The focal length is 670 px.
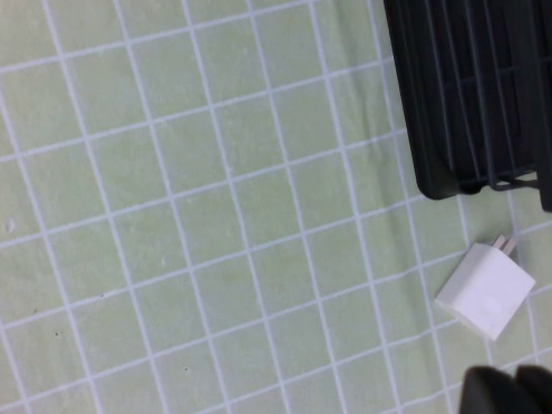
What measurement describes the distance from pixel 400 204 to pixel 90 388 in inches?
9.58

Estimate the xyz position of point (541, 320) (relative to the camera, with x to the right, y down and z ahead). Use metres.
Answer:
(0.202, 0.087, 0.528)

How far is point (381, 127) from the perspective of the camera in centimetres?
47.1

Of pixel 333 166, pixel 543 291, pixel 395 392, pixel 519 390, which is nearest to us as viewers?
pixel 519 390

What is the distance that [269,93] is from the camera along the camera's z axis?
443 millimetres

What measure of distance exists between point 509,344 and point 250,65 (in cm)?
28.6

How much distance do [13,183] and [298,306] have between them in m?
0.201

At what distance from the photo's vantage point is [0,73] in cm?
39.1

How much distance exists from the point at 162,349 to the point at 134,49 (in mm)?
190

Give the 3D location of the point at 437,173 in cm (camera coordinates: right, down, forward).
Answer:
(10.9, -2.2, 46.5)

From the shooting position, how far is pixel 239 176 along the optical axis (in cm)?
44.1

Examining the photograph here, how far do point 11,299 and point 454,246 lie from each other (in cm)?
30.5

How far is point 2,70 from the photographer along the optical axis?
0.391 metres

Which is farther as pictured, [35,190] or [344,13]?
[344,13]

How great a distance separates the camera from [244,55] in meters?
0.436

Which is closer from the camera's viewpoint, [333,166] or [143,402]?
[143,402]

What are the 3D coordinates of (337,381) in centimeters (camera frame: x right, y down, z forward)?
(4.3, 12.3, 47.7)

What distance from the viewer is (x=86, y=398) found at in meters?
0.422

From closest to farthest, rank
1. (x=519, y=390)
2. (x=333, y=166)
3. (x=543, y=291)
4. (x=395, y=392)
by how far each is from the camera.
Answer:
(x=519, y=390) < (x=333, y=166) < (x=395, y=392) < (x=543, y=291)

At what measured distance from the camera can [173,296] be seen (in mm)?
434

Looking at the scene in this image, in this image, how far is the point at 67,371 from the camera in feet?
1.368

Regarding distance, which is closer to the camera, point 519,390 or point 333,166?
point 519,390

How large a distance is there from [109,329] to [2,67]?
0.170 meters
